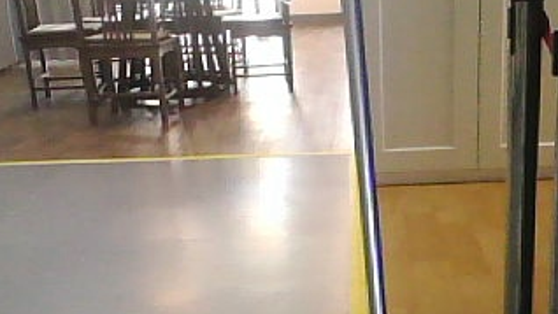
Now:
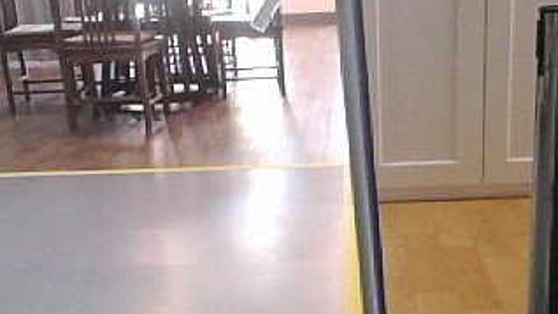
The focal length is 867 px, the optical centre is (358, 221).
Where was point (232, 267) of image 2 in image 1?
[246, 241]
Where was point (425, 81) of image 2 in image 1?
[424, 73]
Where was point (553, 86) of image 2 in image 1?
[523, 67]
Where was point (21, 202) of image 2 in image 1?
[49, 187]
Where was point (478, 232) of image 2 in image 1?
[472, 211]
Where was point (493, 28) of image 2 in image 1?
[487, 24]
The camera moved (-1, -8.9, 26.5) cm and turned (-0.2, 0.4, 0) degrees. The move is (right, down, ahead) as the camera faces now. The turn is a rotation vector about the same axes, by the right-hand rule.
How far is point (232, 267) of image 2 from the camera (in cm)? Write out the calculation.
Match in image 1: (246, 241)
Lens distortion: small
Corrected for the turn = (246, 241) rotated by (0.2, -0.4, 0) degrees = (240, 238)
Parallax in y = 238 − 267 = -29 px
Pixels from centre = 238 − 221 = 17 px
Depth = (focal length × move down − pixels from centre × move ahead) ÷ parallax = (867 × (-8.9) − 17 × 26.5) ÷ (-29) = (-7716.3 − 450.5) ÷ (-29) = -8166.8 ÷ (-29) = 281.6 cm
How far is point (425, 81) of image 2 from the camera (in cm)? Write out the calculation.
Match in image 1: (424, 73)
Lens distortion: small
Corrected for the turn = (424, 73) rotated by (0.2, -0.4, 0) degrees = (418, 70)
Parallax in y = 70 − 81 = -11 px
Pixels from centre = 70 − 221 = -151 px
Depth = (focal length × move down − pixels from centre × move ahead) ÷ parallax = (867 × (-8.9) − (-151) × 26.5) ÷ (-11) = (-7716.3 − (-4001.5)) ÷ (-11) = -3714.8 ÷ (-11) = 337.7 cm
